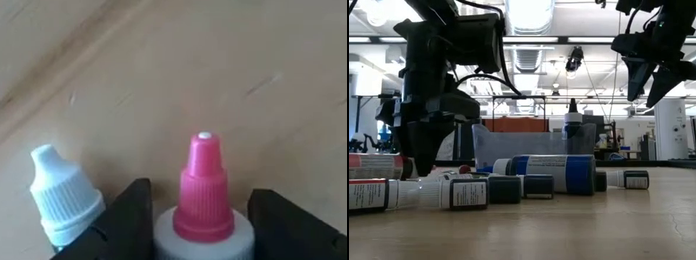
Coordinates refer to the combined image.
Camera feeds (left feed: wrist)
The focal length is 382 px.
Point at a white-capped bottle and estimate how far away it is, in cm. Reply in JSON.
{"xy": [67, 195], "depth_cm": 10.1}
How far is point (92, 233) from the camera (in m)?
0.072
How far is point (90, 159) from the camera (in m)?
0.117
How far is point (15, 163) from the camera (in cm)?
11.7
